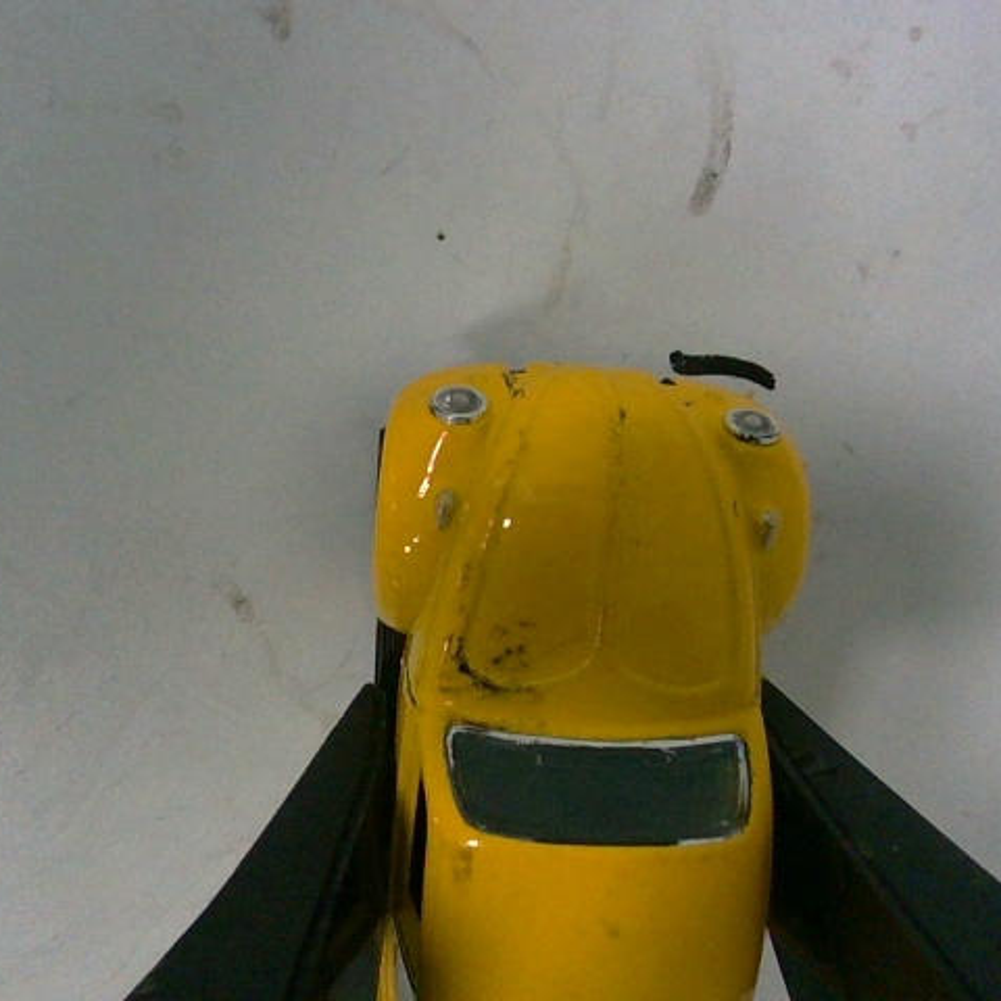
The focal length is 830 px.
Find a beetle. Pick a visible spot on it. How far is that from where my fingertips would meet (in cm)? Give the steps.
Where the fingertips would meet: at (518, 697), depth ≈ 10.0 cm
Beetle: at (593, 530), depth ≈ 7.7 cm
Forward = object depth − fingertip depth = 7.7 − 10.0 = -2.3 cm
Right of the fingertips ≈ 0.5 cm
Down from the fingertips ≈ -2.1 cm
Straight-line distance = √(forward² + right² + down²) = √((-2.3)² + 0.5² + (-2.1)²) = 3.2 cm
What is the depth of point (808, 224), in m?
0.111
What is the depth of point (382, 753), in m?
0.083
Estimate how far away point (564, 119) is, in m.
0.104
